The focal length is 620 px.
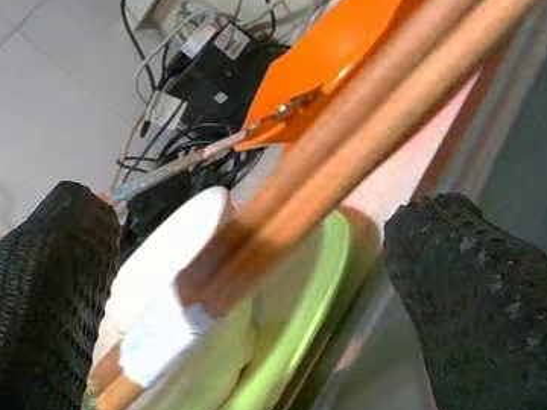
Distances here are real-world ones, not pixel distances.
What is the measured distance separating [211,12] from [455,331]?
0.784 metres

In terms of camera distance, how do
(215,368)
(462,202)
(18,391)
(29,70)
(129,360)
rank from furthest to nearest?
(29,70)
(215,368)
(129,360)
(462,202)
(18,391)

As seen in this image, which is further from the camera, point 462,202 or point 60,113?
point 60,113

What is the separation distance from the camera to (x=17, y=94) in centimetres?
83.6

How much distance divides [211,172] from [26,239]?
0.580 m

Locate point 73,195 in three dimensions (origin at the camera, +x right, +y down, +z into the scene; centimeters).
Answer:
(-3.1, -0.2, 9.2)

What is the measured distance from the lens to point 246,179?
615 mm

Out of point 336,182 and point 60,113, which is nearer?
point 336,182

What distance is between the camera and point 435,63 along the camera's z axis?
3.73 inches

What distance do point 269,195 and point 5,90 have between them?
2.735 ft

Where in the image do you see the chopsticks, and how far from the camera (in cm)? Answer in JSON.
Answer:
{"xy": [400, 70], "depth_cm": 9.7}

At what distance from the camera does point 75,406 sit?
0.242ft

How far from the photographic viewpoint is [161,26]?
93.1 centimetres

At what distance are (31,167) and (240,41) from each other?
34.7cm

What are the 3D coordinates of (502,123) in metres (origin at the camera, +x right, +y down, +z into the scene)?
(0.107, -0.039, 0.296)

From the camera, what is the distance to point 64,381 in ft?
0.233

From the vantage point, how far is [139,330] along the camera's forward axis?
0.396ft

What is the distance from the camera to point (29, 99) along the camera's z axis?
84.2 cm
